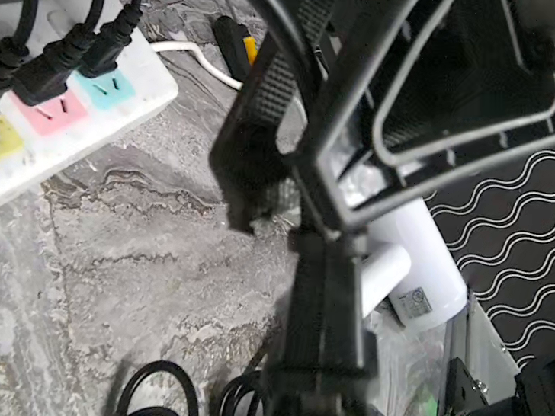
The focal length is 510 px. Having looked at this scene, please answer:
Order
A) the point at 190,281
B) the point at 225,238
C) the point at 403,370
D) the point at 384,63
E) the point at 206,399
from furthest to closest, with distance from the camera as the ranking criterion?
the point at 403,370 → the point at 225,238 → the point at 190,281 → the point at 206,399 → the point at 384,63

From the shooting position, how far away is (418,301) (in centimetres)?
49.5

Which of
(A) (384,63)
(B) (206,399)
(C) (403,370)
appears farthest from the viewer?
(C) (403,370)

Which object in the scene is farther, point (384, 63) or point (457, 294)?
point (457, 294)

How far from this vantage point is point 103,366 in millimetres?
255

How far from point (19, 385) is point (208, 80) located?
10.68 inches

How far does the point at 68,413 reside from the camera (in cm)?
23.5

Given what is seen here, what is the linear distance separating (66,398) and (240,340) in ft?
0.384

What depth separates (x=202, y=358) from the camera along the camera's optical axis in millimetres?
304

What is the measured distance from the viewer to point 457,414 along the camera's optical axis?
519 mm

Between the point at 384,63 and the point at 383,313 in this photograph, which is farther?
the point at 383,313

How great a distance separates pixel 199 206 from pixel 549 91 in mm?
260

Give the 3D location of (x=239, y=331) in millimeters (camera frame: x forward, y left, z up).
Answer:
(335, 22, -69)

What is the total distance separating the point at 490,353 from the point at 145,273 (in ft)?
1.873

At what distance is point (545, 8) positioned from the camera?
120mm

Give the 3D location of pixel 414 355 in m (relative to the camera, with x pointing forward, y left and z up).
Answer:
(0.519, -0.138, -0.133)

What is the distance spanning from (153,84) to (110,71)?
0.030m

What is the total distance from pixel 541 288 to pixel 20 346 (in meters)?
0.703

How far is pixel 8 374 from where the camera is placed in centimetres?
22.3

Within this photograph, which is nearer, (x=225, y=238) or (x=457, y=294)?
(x=225, y=238)

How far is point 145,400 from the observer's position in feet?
0.873

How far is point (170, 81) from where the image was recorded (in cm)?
33.1

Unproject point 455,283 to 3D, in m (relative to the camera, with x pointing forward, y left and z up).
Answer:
(0.494, -0.174, -0.065)
